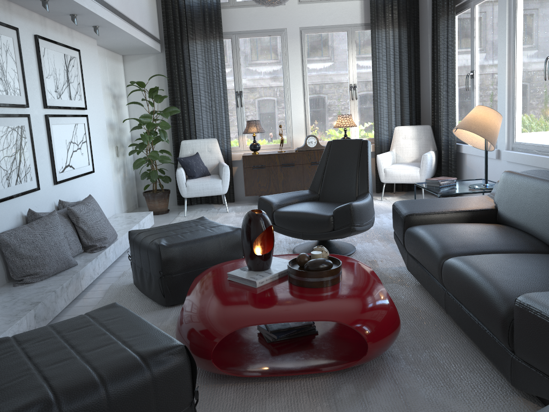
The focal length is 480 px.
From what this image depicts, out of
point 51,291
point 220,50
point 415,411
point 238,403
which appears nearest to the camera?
point 415,411

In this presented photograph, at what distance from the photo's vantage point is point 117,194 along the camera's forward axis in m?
5.30

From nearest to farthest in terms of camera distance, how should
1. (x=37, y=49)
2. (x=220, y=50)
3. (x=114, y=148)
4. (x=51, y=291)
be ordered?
(x=51, y=291) → (x=37, y=49) → (x=114, y=148) → (x=220, y=50)

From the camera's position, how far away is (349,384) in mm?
1808

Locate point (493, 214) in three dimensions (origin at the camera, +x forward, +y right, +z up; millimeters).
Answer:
(2878, 1327, -169)

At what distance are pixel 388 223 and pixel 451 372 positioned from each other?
2551 millimetres

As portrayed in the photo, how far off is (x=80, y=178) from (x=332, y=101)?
321cm

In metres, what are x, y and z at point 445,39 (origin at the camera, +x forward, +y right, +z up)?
(5.13, 1.85, 1.59)

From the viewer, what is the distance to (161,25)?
5766mm

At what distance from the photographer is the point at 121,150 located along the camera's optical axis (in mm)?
5567

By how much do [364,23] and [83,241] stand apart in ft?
13.7

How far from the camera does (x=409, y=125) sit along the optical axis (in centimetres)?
583

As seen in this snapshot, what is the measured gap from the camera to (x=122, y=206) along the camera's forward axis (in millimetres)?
5457

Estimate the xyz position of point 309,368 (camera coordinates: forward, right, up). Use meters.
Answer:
(1.91, 0.14, -0.73)

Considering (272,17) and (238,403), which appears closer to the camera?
(238,403)

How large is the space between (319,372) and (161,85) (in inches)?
187

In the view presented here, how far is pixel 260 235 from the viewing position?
229 centimetres

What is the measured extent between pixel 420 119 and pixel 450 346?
168 inches

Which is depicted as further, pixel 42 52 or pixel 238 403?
pixel 42 52

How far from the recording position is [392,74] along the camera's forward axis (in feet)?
19.0

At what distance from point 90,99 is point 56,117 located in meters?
0.82

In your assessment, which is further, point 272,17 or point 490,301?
point 272,17

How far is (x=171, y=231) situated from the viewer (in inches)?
116
